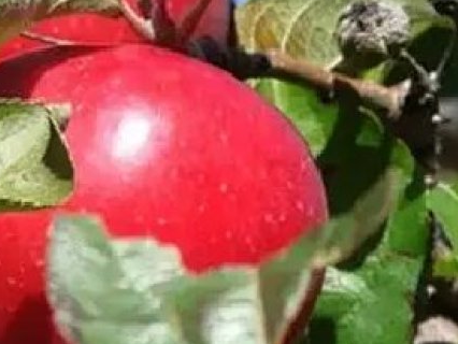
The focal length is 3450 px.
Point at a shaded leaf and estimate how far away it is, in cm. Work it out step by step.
Location: (189, 319)
Opposite edges: (60, 329), (380, 223)
Apparent size = √((380 − 60)² + (329 − 223)²) = 337 px
Real size ≈ 4.8 cm
Distance from the camera = focal length × real size ÷ apparent size = 3450 × 4.8 ÷ 337 = 49.1 cm
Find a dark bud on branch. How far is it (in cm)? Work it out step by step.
Location: (373, 29)
Opposite edges: (337, 33), (409, 25)
Apparent size = √((409 − 337)² + (33 − 25)²) = 72 px
Real size ≈ 1.4 cm
Distance from the camera = focal length × real size ÷ apparent size = 3450 × 1.4 ÷ 72 = 67.1 cm
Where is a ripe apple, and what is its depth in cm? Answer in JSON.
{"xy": [127, 180], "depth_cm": 59.4}
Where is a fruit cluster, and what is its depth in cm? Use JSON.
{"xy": [108, 79], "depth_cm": 60.8}
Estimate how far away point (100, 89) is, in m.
0.607
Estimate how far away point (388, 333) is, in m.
0.695
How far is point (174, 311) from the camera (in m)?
0.494
